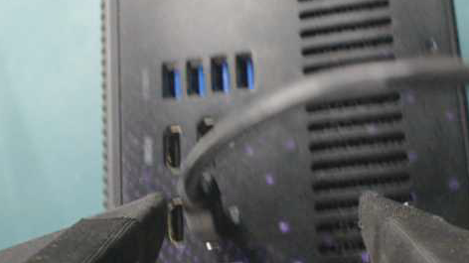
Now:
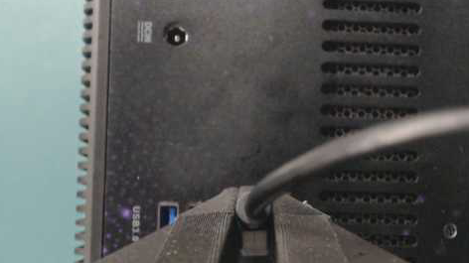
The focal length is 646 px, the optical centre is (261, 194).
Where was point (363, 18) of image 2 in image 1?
out of view
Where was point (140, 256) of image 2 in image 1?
on the gripper
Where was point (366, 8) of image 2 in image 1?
out of view
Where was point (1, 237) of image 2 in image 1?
hidden
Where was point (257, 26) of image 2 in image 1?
out of view
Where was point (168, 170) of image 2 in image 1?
[170, 47]
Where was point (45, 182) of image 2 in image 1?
hidden
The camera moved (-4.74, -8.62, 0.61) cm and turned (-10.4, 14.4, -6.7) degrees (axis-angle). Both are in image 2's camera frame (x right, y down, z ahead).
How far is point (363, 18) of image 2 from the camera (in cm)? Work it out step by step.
Match in image 1: out of view, so can't triangulate
Depth ≈ 19.0 cm
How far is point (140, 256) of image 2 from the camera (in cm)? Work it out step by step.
Match in image 1: it moves with the camera, so can't triangulate
Depth ≈ 10.7 cm
